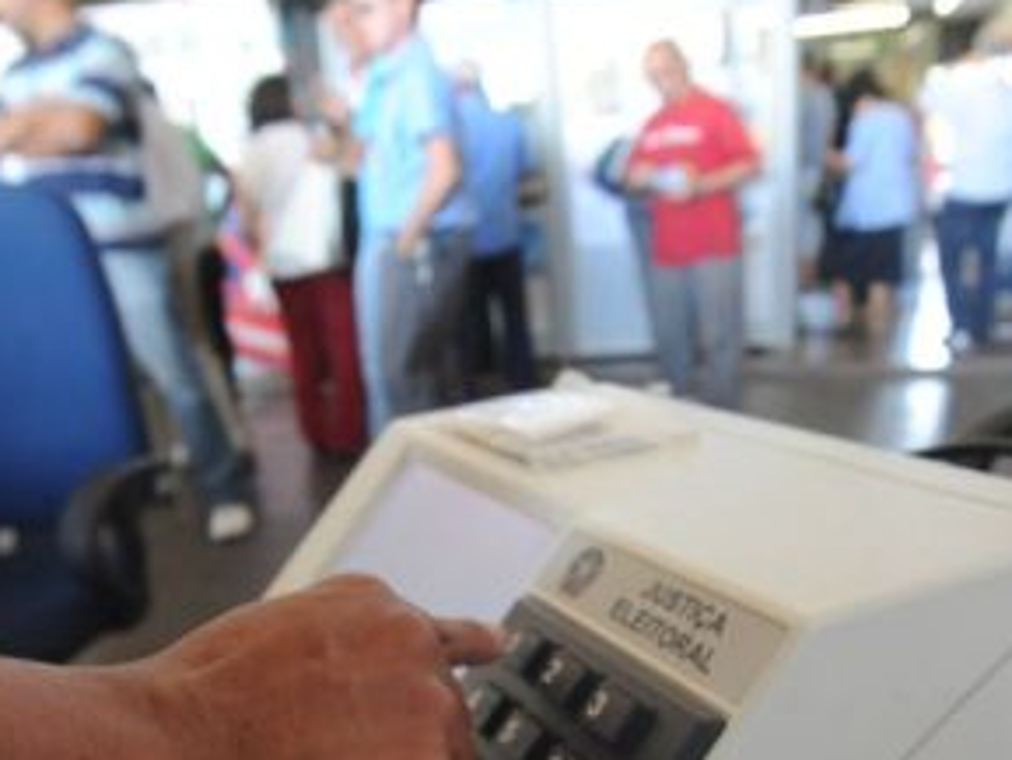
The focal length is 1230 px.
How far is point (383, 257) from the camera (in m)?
3.618
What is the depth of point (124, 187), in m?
3.267
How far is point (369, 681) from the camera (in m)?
0.834
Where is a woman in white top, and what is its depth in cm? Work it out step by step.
Location: (302, 264)
Endpoints: (264, 78), (344, 453)
Size in pixels = √((344 − 264)² + (453 − 78)²) = 383 px
Actual size ≈ 138.1 cm
Distance from the camera = focal length × actual size / size in pixels = 1230 × 138.1 / 383 = 443.5 cm
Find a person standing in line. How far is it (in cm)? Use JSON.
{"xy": [110, 194], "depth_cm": 325.9}
